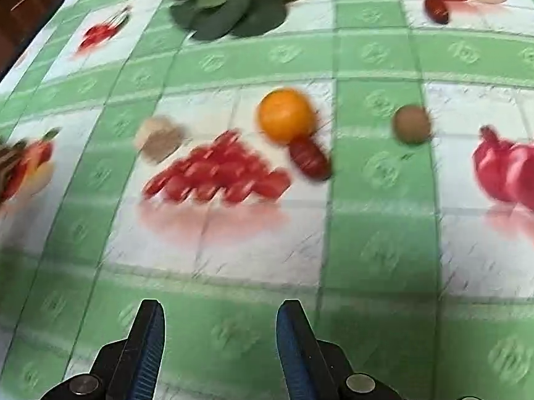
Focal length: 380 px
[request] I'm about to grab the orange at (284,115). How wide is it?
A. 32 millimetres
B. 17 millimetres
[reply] A. 32 millimetres
